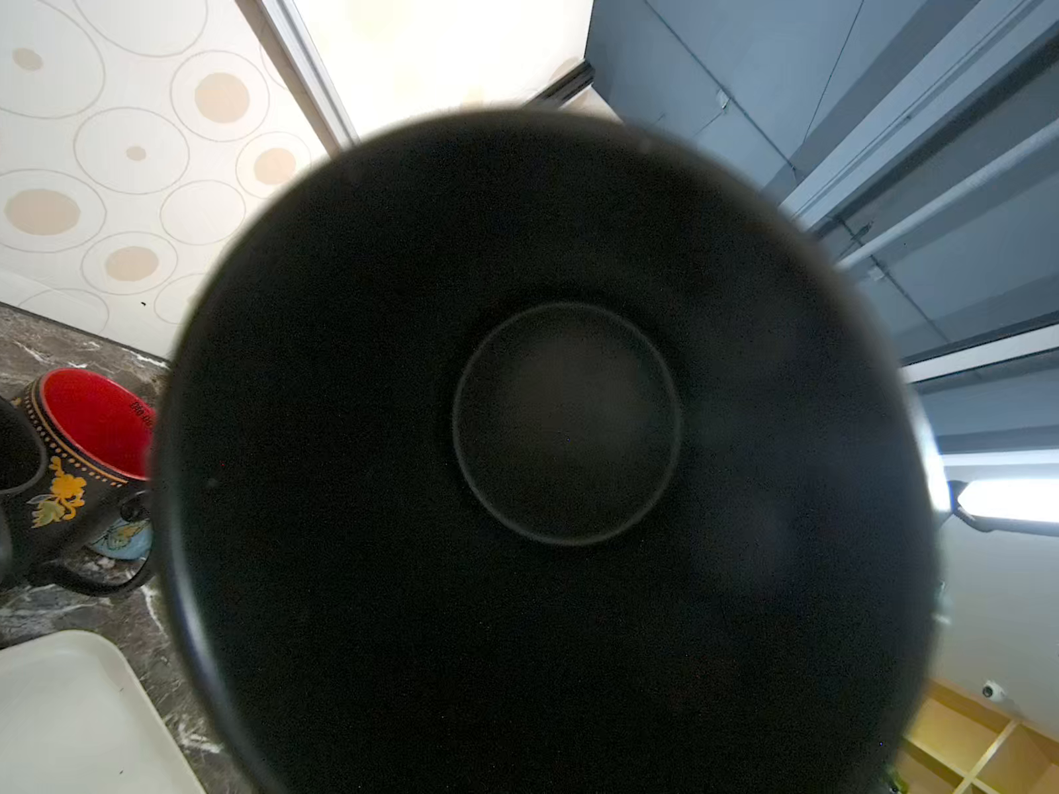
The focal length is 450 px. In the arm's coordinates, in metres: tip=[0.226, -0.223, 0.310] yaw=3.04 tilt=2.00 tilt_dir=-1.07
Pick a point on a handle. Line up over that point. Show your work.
Handle: at (129, 508)
Spot straight below the gripper: below the image
Offset right in the image: about -0.216 m
Offset up in the image: about 0.233 m
Image right, in the arm's axes = (cos(yaw), sin(yaw)) = (cos(3.04), sin(3.04)) = (-0.995, 0.101)
Image up, in the arm's axes = (-sin(yaw), cos(yaw)) = (-0.101, -0.995)
Move = offset right * image right + offset up * image up = -0.216 * (-0.995, 0.101) + 0.233 * (-0.101, -0.995) = (0.191, -0.254) m
Target = tip + move = (0.226, -0.223) + (0.191, -0.254) = (0.417, -0.477) m
Distance to move = sqrt(0.191^2 + (-0.254)^2) = 0.318 m
Lined up before the move (within 0.02 m)? 0.318 >= 0.02, so no
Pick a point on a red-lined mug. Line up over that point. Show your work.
Red-lined mug: at (89, 420)
Spot straight below the gripper: below the image
Offset right in the image: about -0.304 m
Offset up in the image: about 0.248 m
Image right, in the arm's axes = (cos(yaw), sin(yaw)) = (cos(3.04), sin(3.04)) = (-0.995, 0.101)
Image up, in the arm's axes = (-sin(yaw), cos(yaw)) = (-0.101, -0.995)
Move = offset right * image right + offset up * image up = -0.304 * (-0.995, 0.101) + 0.248 * (-0.101, -0.995) = (0.277, -0.277) m
Target = tip + move = (0.226, -0.223) + (0.277, -0.277) = (0.503, -0.500) m
Distance to move = sqrt(0.277^2 + (-0.277)^2) = 0.392 m
Lined up before the move (within 0.02 m)? 0.392 >= 0.02, so no
